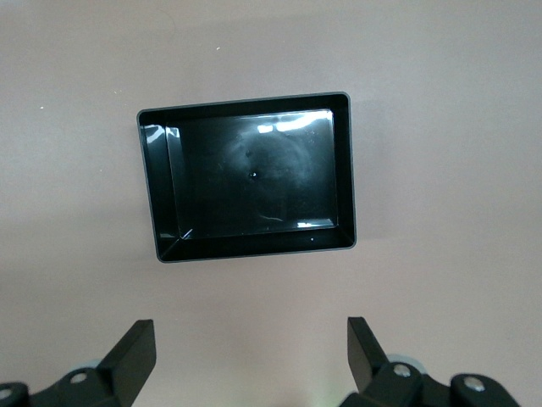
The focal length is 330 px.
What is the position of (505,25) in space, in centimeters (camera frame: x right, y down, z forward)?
(38.8, -30.0, 54.4)

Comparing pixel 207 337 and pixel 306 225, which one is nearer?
pixel 306 225

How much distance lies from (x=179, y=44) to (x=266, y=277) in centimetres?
44.9

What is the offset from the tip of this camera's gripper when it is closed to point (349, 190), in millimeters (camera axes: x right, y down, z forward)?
(134, -83, 368)

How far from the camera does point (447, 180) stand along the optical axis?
1.938 ft

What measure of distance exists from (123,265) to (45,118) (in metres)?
0.305

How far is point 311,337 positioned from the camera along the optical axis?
649 millimetres

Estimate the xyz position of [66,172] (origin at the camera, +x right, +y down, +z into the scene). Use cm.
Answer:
(-38.5, -6.0, 60.5)

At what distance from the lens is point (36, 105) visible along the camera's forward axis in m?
0.586

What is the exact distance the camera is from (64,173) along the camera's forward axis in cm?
60.5

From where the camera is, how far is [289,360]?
0.659 meters

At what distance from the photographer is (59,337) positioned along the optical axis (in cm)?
66.1

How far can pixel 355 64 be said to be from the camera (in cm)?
56.2

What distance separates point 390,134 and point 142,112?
41.3 cm

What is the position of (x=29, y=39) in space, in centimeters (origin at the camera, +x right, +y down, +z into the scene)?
(-42.6, -28.8, 56.7)

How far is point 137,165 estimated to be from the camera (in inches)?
23.73

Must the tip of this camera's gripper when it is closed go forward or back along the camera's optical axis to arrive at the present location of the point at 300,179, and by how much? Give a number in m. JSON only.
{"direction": "forward", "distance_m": 0.434}

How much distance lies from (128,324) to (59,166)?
0.332 m

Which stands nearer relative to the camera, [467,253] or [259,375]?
[467,253]

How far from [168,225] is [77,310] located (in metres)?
0.283

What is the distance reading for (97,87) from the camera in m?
0.579

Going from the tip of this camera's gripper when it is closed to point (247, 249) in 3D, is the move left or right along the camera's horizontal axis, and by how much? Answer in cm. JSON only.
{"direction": "left", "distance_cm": 3.2}

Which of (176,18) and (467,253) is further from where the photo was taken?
(467,253)

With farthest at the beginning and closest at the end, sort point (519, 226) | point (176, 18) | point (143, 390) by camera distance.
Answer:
point (143, 390), point (519, 226), point (176, 18)

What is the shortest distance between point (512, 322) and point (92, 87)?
90.5cm

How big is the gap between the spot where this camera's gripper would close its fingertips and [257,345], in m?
0.539

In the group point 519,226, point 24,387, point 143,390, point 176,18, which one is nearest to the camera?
point 24,387
